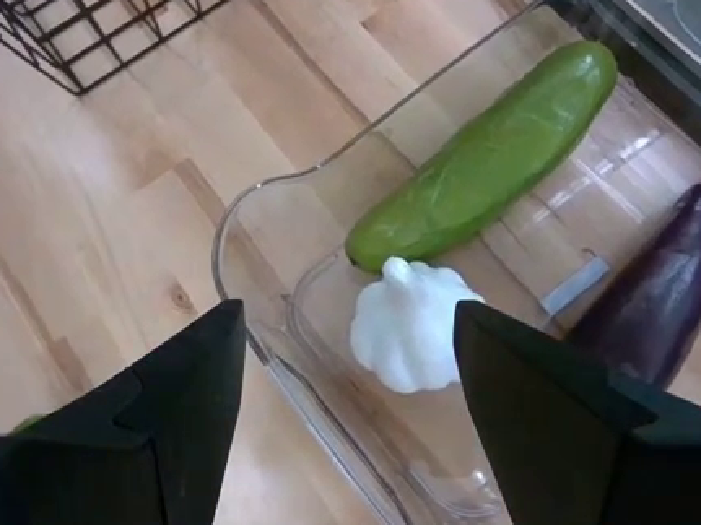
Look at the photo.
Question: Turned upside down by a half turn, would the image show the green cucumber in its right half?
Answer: no

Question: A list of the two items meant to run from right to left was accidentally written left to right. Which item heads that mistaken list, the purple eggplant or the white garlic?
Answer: the white garlic

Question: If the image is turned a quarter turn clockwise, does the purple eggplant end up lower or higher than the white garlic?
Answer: lower

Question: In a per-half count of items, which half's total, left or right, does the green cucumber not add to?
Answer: left

